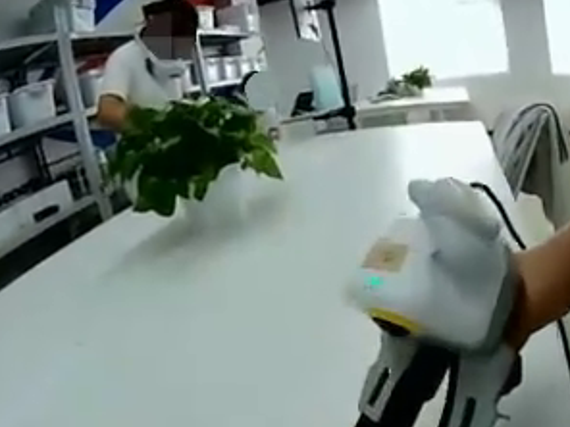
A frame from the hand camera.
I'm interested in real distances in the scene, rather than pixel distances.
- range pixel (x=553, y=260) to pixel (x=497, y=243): 8 centimeters
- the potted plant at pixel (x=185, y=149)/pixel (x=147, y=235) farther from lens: Pixel (x=147, y=235)
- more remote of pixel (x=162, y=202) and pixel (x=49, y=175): Pixel (x=49, y=175)
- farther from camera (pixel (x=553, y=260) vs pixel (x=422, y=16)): Pixel (x=422, y=16)
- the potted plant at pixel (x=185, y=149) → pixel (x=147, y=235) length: 29 centimeters
